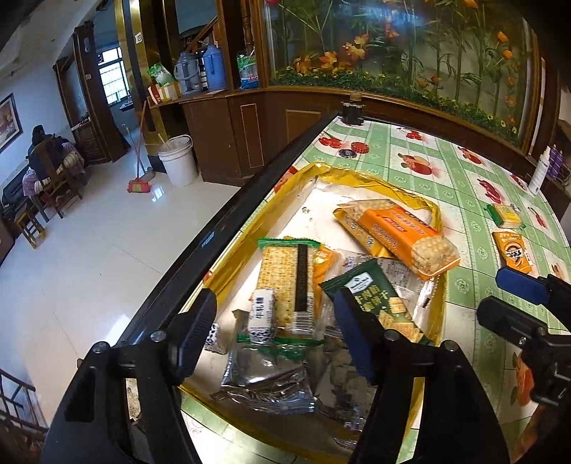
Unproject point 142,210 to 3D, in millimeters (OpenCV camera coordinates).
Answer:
(-1129, -207, 1624)

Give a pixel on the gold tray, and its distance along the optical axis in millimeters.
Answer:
[357,176], 271 millimeters

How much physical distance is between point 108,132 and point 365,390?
12.749 ft

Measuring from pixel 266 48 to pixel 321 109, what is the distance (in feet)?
1.774

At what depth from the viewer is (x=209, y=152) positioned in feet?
5.022

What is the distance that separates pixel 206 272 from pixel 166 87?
5.849 ft

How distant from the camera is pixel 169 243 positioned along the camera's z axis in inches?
52.27

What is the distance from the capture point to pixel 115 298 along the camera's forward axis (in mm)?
1042

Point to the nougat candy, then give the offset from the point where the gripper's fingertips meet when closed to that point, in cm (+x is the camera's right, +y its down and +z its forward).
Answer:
(262, 314), offset (-0.7, 1.4, -0.3)

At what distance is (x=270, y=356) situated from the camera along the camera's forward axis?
138 millimetres

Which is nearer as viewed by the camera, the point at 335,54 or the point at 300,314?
the point at 300,314

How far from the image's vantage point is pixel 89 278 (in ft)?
3.778

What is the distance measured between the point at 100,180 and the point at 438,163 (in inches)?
135.12

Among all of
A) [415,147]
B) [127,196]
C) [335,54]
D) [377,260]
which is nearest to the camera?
[377,260]

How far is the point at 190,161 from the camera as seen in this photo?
1.690 meters

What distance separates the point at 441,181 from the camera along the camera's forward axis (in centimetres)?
32.4

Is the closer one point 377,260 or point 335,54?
point 377,260

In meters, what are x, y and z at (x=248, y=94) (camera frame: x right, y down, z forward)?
(-0.169, -0.884, 1.184)

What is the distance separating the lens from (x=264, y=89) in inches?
45.73
